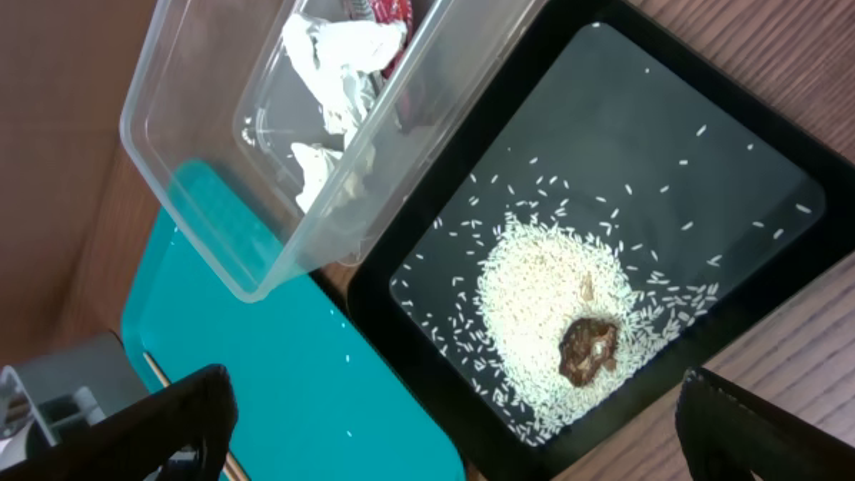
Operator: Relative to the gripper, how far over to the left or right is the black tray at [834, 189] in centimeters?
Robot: right 18.9 cm
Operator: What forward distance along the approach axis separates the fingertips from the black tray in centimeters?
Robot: 14.5 cm
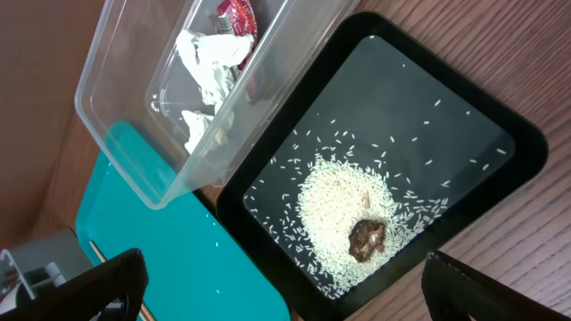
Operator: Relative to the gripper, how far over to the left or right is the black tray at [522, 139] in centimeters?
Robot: right 19.0 cm
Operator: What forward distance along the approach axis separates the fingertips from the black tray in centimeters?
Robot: 14.4 cm
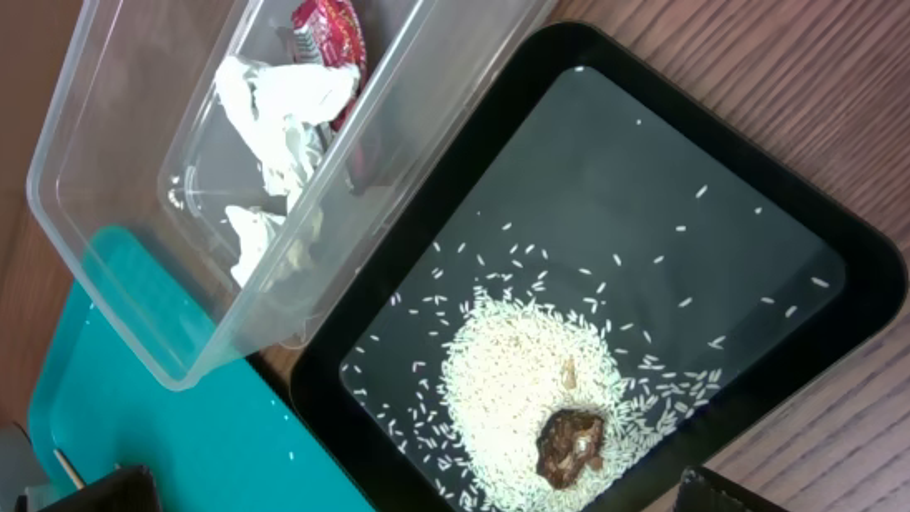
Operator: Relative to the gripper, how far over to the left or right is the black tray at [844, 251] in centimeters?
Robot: right 18.7 cm
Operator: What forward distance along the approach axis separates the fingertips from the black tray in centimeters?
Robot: 14.9 cm
